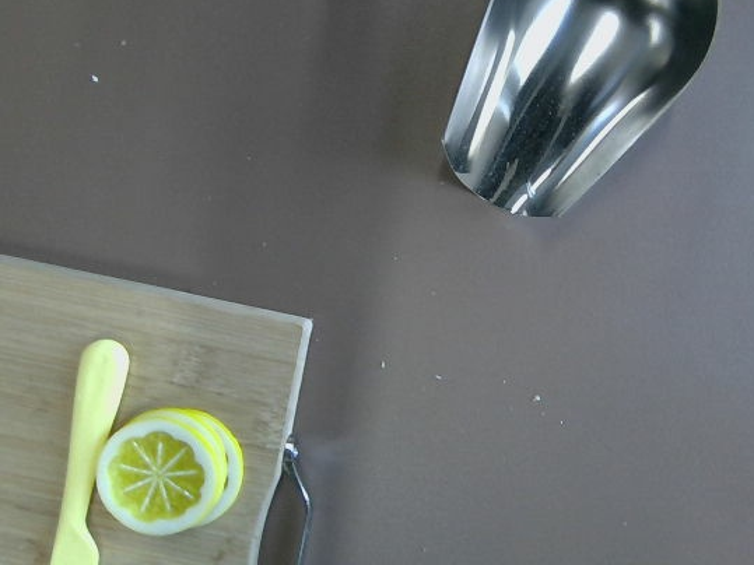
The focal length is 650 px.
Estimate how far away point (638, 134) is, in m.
0.296
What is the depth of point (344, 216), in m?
0.330
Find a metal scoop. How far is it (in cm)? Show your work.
Position in the image: (581, 49)
Edges: (489, 4), (682, 90)
Apparent size = √((682 − 489)² + (90 − 4)²) = 211 px
True size ≈ 9.5 cm
Distance from the camera = focal length × true size / apparent size = 650 × 9.5 / 211 = 29.3 cm
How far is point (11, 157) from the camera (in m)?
0.330
